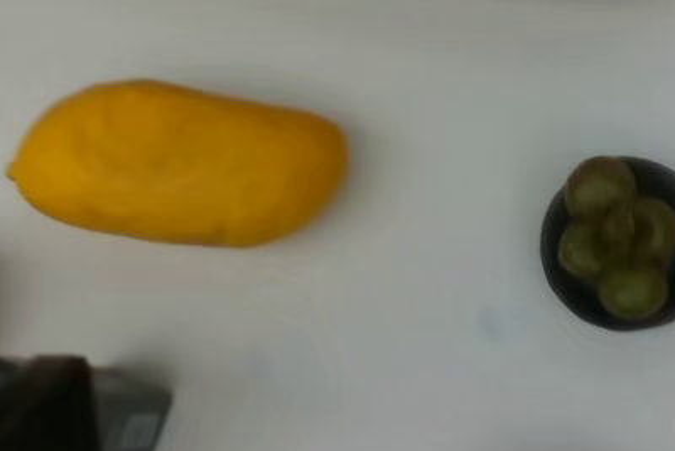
(1) Pushing the yellow mango leftward: does that bring it nearer the image centre?
Solution: No
(2) Which way should the gripper drift, right or left, to steer clear of the yellow mango?
Solution: Right
